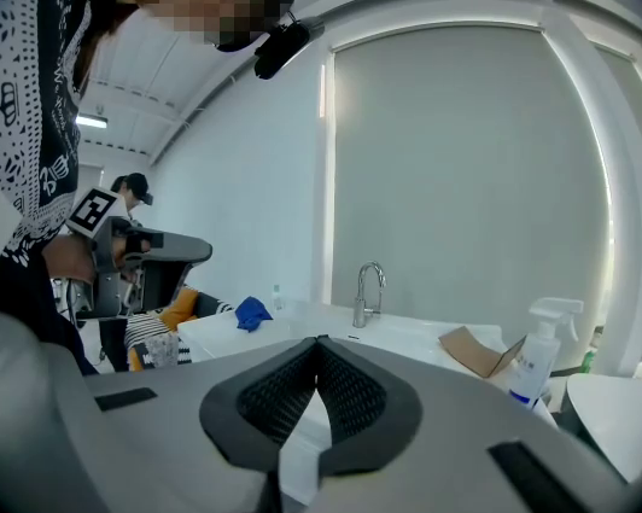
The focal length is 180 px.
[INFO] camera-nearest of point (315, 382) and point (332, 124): point (315, 382)
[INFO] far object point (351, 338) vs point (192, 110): point (192, 110)
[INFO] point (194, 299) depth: 131.3 cm
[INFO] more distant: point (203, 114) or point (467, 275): point (203, 114)
